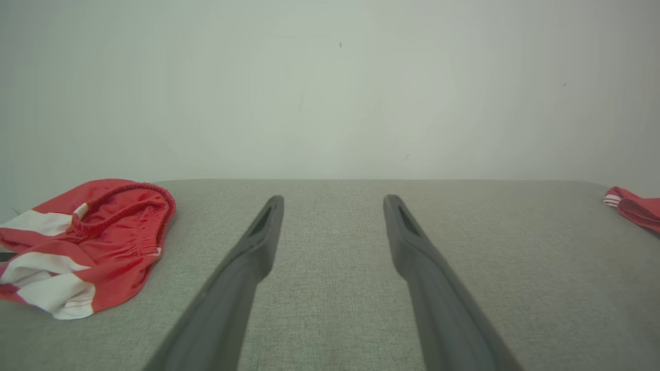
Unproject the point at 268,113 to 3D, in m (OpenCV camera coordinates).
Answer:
(-0.143, -0.191, 0.568)

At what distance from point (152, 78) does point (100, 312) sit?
501mm

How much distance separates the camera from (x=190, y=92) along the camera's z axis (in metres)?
0.54

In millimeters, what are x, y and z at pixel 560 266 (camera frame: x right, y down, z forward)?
(267, 81, 281)

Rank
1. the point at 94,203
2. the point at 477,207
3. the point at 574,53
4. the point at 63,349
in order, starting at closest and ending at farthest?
the point at 63,349, the point at 94,203, the point at 477,207, the point at 574,53

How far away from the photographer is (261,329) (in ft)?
0.69

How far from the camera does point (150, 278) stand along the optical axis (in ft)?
0.82

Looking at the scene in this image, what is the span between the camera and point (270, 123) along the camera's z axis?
57.7 cm

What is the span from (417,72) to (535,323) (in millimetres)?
516

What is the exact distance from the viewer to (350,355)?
0.641ft

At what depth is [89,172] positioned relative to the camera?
0.59 m

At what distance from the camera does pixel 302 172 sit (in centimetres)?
63.6

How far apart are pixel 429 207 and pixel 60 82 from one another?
79.6 cm

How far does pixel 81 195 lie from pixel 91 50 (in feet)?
1.29

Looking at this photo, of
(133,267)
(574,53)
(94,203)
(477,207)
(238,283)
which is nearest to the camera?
(238,283)

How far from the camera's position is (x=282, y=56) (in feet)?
1.71

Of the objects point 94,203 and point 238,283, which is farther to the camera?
point 94,203

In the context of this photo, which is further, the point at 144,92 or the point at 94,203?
the point at 144,92

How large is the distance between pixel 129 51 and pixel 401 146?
0.63 metres

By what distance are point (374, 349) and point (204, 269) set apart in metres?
0.19

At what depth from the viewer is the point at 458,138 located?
62.7 centimetres

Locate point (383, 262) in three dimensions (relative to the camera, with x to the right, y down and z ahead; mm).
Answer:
(58, 72, 276)
